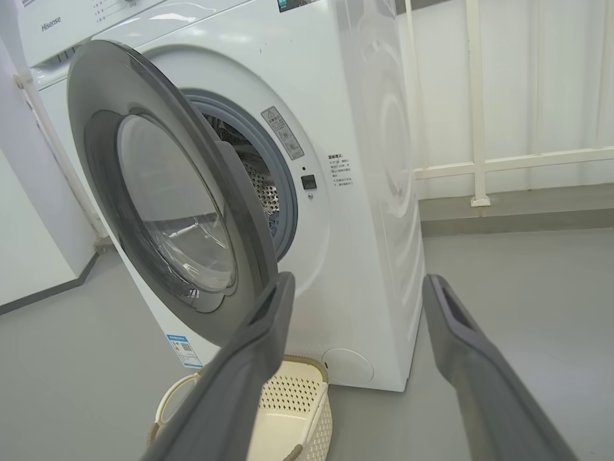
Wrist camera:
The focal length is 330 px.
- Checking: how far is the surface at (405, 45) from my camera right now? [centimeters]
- 102.0 cm.
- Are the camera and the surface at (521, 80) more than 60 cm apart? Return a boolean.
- True
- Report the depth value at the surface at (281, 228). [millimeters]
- 552 mm.
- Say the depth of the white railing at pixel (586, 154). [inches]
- 36.6 in.
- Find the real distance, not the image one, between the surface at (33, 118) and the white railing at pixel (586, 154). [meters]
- 2.439 m.
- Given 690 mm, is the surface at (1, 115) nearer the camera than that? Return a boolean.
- False
